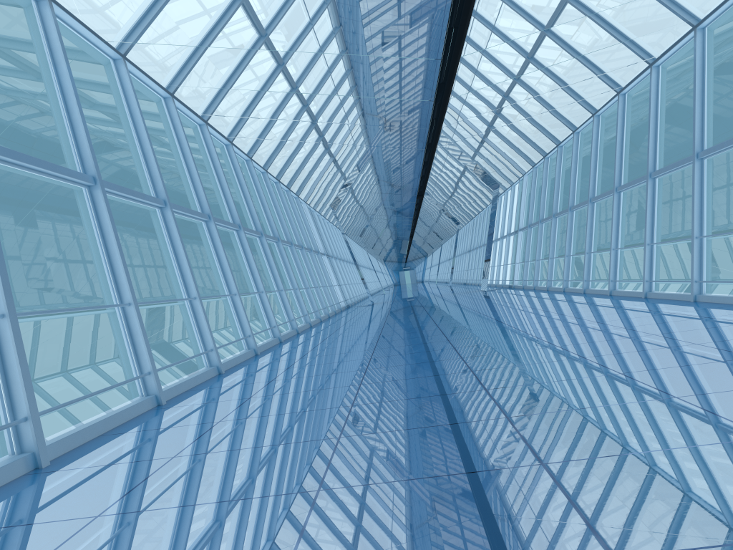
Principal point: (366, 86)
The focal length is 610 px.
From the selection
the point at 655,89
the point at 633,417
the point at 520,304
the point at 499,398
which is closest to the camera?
the point at 633,417

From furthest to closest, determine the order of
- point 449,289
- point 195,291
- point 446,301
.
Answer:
point 449,289
point 446,301
point 195,291

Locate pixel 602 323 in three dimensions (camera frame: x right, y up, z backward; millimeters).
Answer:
(3106, -3124, -7982)

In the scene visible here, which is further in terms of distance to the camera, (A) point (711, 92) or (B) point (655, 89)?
(A) point (711, 92)

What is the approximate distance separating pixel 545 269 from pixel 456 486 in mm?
32086

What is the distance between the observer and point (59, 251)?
33.9 m

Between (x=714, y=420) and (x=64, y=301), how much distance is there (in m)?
35.7

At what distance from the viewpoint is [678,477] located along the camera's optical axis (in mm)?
2358

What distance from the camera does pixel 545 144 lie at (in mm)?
18880

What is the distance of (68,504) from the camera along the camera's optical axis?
2.98m

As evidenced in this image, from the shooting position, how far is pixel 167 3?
7.02m

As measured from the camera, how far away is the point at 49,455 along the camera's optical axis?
3.98 meters

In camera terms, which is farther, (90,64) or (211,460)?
(90,64)

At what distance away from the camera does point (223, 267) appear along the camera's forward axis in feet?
32.6

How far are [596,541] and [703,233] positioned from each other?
356 inches

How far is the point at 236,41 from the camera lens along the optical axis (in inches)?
316

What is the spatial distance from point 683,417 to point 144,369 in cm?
473

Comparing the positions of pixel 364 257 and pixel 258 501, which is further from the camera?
pixel 364 257

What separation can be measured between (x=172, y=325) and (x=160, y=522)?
2514 centimetres

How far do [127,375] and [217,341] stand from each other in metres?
8.46

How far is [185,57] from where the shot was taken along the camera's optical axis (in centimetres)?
882

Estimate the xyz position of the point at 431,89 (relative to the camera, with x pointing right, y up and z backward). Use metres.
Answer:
(1.00, -0.05, -9.34)

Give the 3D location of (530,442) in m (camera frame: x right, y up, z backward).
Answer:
(0.82, -1.80, -3.05)
